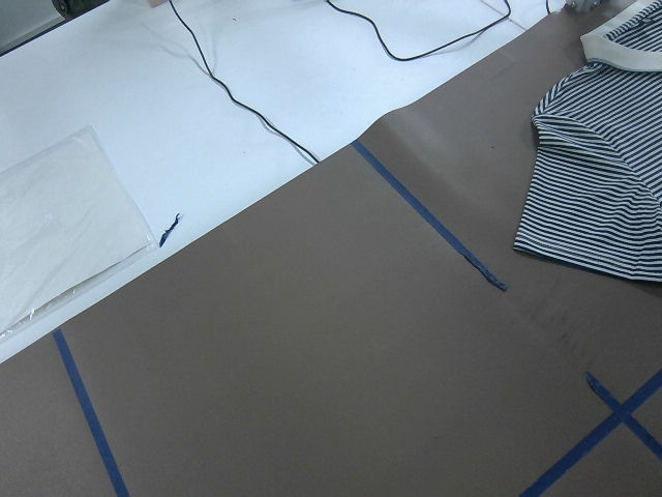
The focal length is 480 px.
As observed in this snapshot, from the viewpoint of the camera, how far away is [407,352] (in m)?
0.471

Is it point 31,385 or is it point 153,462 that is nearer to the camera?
point 153,462

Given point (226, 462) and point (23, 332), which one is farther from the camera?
point (23, 332)

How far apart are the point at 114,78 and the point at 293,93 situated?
0.339 m

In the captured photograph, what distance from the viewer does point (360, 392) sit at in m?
0.458

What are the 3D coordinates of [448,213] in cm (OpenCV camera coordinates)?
(13.0, -4.2, 53.8)

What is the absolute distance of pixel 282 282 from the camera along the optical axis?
522 millimetres

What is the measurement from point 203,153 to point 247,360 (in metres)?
0.399

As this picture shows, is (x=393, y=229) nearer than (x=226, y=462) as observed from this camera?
No

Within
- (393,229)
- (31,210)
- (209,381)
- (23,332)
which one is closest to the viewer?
(209,381)

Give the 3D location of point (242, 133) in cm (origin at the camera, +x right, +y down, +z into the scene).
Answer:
(-14.3, -18.9, 77.2)

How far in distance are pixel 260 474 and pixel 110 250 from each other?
417mm

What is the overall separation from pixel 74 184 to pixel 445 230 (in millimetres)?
584

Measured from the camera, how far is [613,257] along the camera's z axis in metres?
0.489

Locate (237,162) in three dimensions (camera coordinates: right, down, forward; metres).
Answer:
(-0.146, -0.138, 0.745)

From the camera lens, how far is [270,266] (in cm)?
53.4

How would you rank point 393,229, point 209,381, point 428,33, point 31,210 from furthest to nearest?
1. point 428,33
2. point 31,210
3. point 393,229
4. point 209,381

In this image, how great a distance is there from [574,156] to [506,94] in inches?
4.81

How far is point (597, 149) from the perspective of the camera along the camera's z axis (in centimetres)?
54.7

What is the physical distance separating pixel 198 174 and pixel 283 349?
37.0cm

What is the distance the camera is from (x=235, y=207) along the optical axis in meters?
0.705

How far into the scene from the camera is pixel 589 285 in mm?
481

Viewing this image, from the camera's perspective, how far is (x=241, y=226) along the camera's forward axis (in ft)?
1.845
